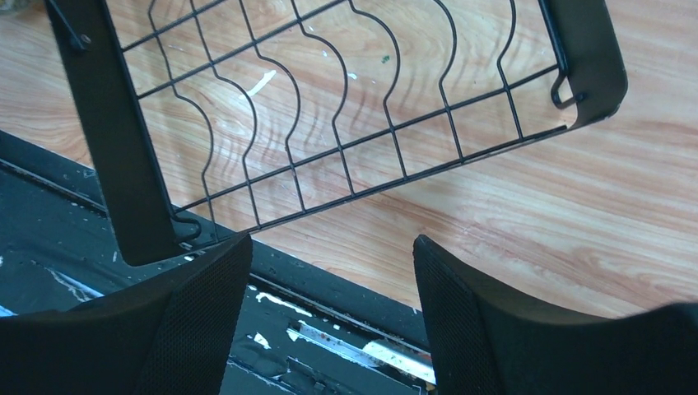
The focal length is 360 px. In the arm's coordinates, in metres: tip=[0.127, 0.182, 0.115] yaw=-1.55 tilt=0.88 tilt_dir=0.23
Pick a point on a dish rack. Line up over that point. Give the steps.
Dish rack: pixel (160, 232)
Going straight down, the gripper lands at: (371, 221)
Gap right in the picture ≈ -0.148 m
Gap up in the picture ≈ -0.010 m
Picture right, in the arm's axes = (cos(yaw), sin(yaw)) = (cos(-1.55), sin(-1.55)) = (0.021, -1.000)
Picture up, in the arm's axes = (-sin(yaw), cos(yaw)) = (1.000, 0.021)
Move = gap right × picture right + gap up × picture up = -0.148 × (0.021, -1.000) + (-0.010) × (1.000, 0.021) = (-0.013, 0.148) m
Target = tip + move = (0.127, 0.182) + (-0.013, 0.148) = (0.114, 0.330) m
Length of the move = √((-0.013)² + 0.148²) = 0.149 m
Lined up already (within 0.02 m)? 0.149 ≥ 0.02, so no
